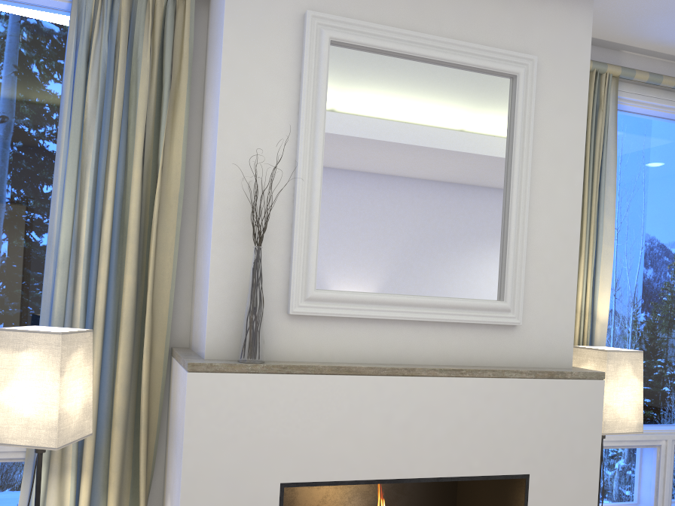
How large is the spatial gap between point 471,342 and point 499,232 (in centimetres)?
39

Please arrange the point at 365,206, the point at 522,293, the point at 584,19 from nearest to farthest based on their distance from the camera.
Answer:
the point at 365,206, the point at 522,293, the point at 584,19

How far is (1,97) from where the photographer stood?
2259 millimetres

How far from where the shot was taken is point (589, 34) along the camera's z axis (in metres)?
2.50

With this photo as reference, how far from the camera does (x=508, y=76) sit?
2358 millimetres

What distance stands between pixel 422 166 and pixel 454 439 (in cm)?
90

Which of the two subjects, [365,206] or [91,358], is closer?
[91,358]

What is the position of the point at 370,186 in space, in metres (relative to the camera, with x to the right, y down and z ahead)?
(0.11, -0.21, 2.17)

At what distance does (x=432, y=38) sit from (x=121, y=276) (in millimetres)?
1291

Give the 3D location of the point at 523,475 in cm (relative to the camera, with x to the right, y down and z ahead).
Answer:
(63, 75, 222)

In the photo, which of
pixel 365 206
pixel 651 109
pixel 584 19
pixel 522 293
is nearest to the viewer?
pixel 365 206

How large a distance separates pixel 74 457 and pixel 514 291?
1.57m

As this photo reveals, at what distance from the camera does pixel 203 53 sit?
241 centimetres

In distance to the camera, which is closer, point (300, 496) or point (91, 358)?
point (91, 358)

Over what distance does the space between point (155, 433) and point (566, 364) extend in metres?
1.48

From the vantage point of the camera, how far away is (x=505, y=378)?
2.21 meters

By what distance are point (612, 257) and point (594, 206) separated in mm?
228

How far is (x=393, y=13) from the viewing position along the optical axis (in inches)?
88.1

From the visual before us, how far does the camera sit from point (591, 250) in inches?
112

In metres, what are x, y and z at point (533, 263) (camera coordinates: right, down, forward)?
(0.70, 0.04, 2.38)

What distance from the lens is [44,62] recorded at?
7.58ft

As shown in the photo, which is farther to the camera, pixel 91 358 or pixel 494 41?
pixel 494 41

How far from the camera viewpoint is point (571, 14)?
247 centimetres
